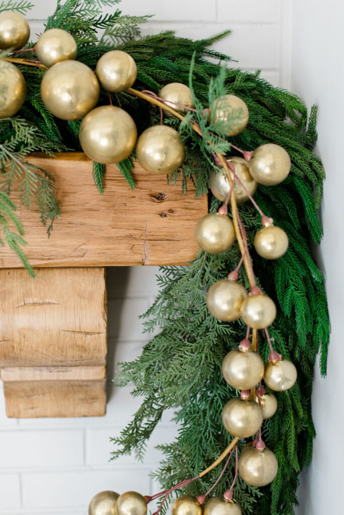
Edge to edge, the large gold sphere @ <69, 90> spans 60mm.
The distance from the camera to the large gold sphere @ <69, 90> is 636mm.
